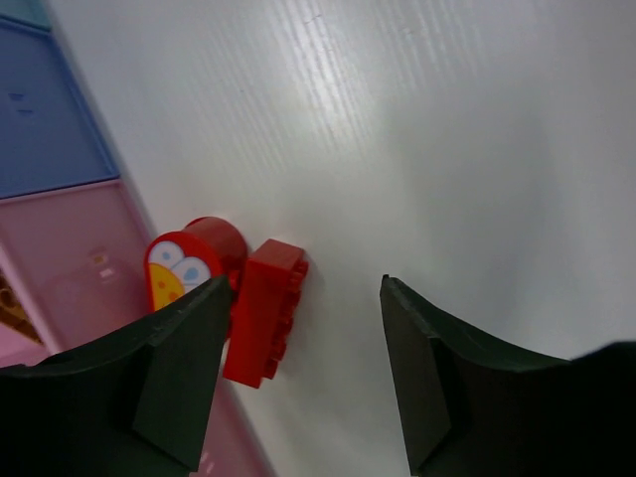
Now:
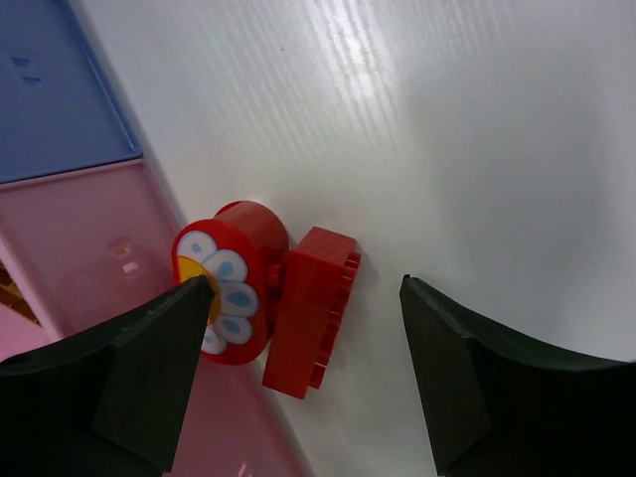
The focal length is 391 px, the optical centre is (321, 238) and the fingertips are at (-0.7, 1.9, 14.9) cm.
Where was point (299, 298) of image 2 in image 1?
[254, 299]
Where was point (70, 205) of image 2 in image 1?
[55, 218]
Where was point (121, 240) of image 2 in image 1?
[99, 250]
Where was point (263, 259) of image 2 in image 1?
[225, 266]
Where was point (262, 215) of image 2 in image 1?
[225, 229]
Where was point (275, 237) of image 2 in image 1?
[236, 247]
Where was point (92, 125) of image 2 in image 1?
[75, 150]
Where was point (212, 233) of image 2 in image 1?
[180, 243]
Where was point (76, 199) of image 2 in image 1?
[60, 213]
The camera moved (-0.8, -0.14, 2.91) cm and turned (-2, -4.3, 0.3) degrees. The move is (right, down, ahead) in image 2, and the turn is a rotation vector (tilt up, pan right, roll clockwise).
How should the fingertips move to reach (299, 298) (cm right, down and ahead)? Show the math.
Same point in image 1: (254, 299)
Lens distortion: small
Corrected for the turn = (254, 299) rotated by (2, 4.3, -0.3) degrees = (284, 285)
Parallax in x = 284 - 299 = -15 px
Pixels from centre = 284 - 321 = -37 px
Depth = (focal length × move right - pixels from centre × move ahead) / parallax = (391 × (-0.8) - (-37) × 2.91) / (-15) = (-312.8 - (-107.67)) / (-15) = -205.13 / (-15) = 13.7 cm
Right of the camera = (x - centre x) × depth / focal length = (299 - 321) × 13.7 / 391 = -0.8 cm
Down from the camera = (y - centre y) × depth / focal length = (298 - 238) × 13.7 / 391 = 2.1 cm
Offset = (right, down, depth) - fingertips = (-0.8, 2.1, 13.7) - (-0.7, 1.9, 14.9) = (-0.1, 0.2, -1.2) cm
Between the fingers? yes
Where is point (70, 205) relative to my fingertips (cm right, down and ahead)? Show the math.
Same point in image 1: (55, 218)
Lens distortion: small
Corrected for the turn = (55, 218) rotated by (2, 4.3, -0.3) degrees = (95, 207)
Parallax in x = 95 - 70 = 25 px
Pixels from centre = 95 - 321 = -226 px
Depth = (focal length × move right - pixels from centre × move ahead) / parallax = (391 × (-0.8) - (-226) × 2.91) / 25 = (-312.8 - (-657.66)) / 25 = 344.86 / 25 = 13.8 cm
Right of the camera = (x - centre x) × depth / focal length = (70 - 321) × 13.8 / 391 = -8.9 cm
Down from the camera = (y - centre y) × depth / focal length = (205 - 238) × 13.8 / 391 = -1.2 cm
Offset = (right, down, depth) - fingertips = (-8.9, -1.2, 13.8) - (-0.7, 1.9, 14.9) = (-8.2, -3.1, -1.1) cm
Between the fingers? no
